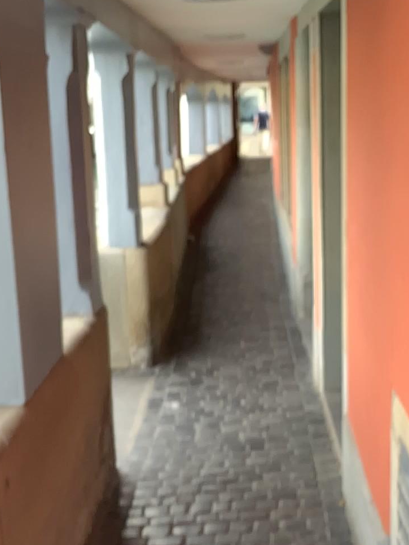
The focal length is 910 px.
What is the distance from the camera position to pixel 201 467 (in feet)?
13.0

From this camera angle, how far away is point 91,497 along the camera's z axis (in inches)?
132

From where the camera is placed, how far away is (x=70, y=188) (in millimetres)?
3462

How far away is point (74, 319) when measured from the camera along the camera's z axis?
346cm

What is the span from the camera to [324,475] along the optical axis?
378cm

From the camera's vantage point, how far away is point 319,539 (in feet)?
10.5

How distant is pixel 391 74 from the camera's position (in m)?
2.27

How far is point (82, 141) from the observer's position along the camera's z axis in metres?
3.52
